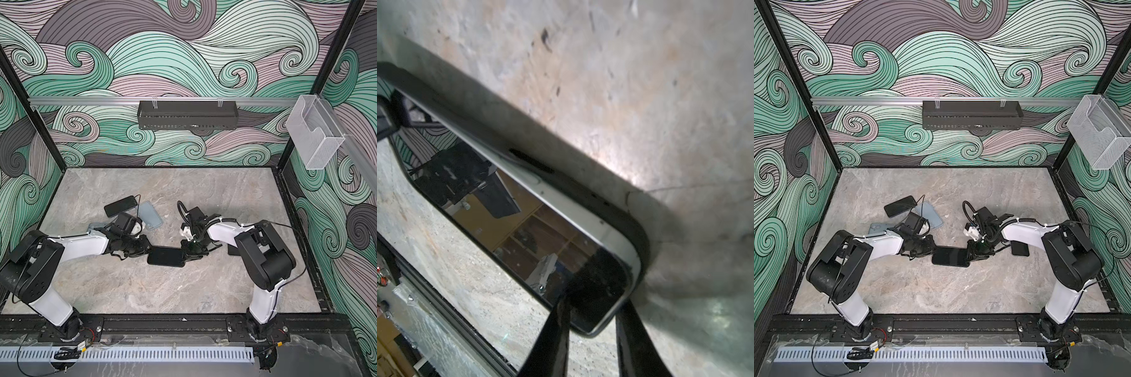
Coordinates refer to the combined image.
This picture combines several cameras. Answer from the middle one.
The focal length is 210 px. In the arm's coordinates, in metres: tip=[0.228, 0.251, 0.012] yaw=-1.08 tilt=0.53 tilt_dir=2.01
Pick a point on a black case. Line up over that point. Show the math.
Black case: at (641, 238)
Going straight down, the gripper lands at: (588, 306)
Offset right in the image ≈ 0.019 m
Offset up in the image ≈ 0.039 m
Image right, in the arm's axes = (cos(yaw), sin(yaw)) = (cos(-1.08), sin(-1.08)) = (0.471, -0.882)
Image up, in the arm's axes = (-sin(yaw), cos(yaw)) = (0.882, 0.471)
Move = offset right · image right + offset up · image up = 0.019 · (0.471, -0.882) + 0.039 · (0.882, 0.471) = (0.043, 0.002) m
New position = tip + move = (0.228, 0.251) + (0.043, 0.002) = (0.271, 0.253) m
Distance to move = √(0.043² + 0.002²) = 0.043 m
Already lined up (within 0.02 m)? 0.043 ≥ 0.02, so no
